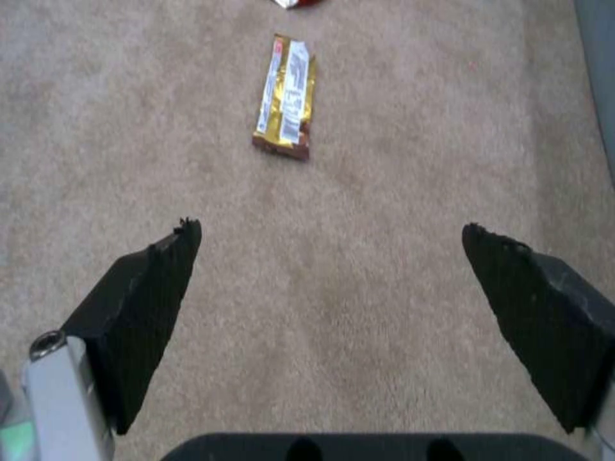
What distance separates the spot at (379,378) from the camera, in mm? roughly 305 mm
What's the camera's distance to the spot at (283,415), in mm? roughly 277 mm
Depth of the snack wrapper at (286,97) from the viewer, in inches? roughly 17.4 in
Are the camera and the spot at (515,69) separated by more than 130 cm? no
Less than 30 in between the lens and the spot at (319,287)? yes
